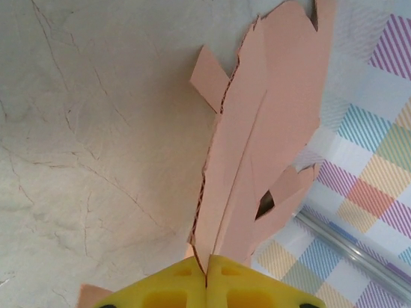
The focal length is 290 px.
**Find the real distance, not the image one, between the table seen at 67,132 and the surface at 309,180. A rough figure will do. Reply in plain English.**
My estimate is 55 centimetres.

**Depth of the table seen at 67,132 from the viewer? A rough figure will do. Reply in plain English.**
Looks like 14 centimetres.

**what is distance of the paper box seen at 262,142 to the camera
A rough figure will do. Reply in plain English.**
32 centimetres, roughly.

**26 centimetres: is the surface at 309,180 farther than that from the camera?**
yes

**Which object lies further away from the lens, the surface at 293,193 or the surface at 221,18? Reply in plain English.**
The surface at 293,193 is farther.

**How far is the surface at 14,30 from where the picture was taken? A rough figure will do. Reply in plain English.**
10 centimetres from the camera.

